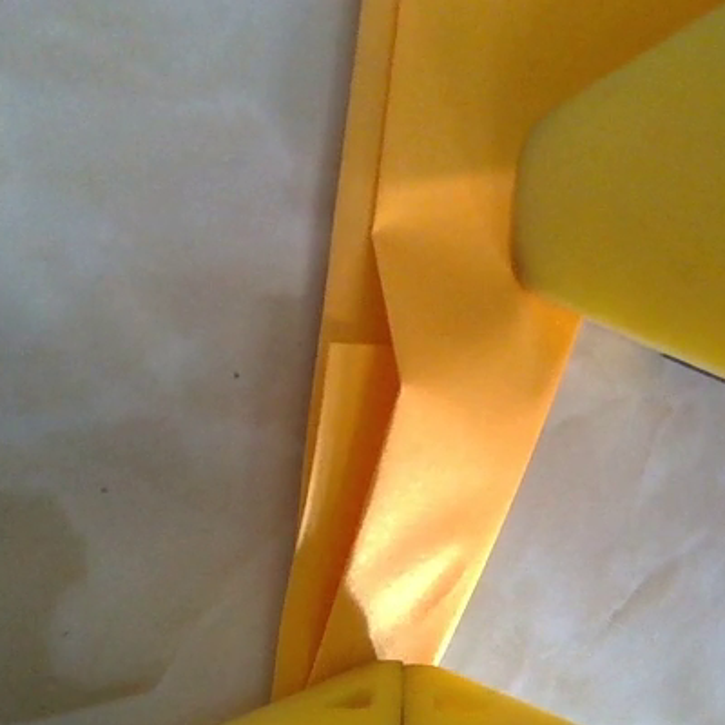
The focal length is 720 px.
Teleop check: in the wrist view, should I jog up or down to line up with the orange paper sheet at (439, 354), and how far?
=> up 0.044 m
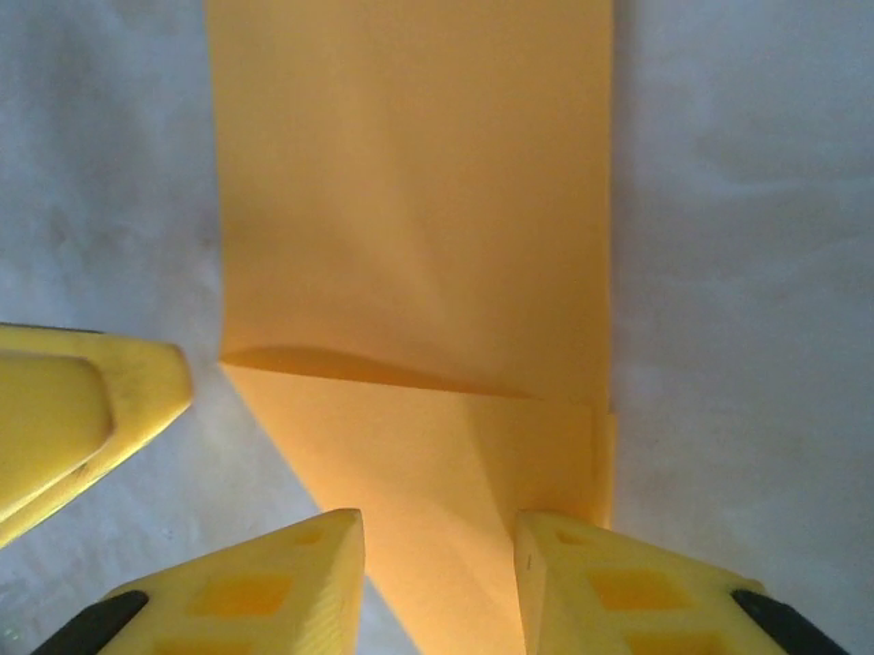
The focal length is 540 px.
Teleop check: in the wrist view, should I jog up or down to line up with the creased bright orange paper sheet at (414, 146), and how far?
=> up 0.060 m
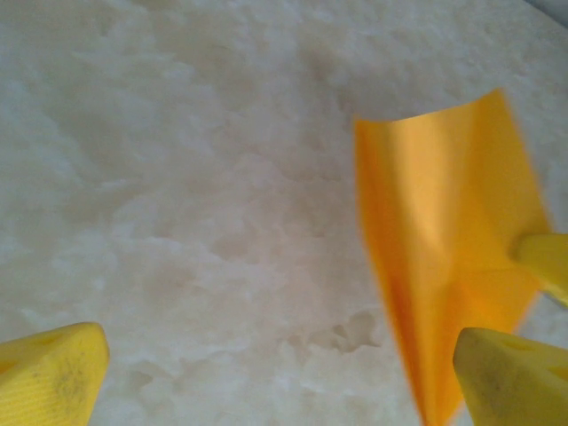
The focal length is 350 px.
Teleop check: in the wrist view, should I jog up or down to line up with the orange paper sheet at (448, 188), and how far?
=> up 0.003 m
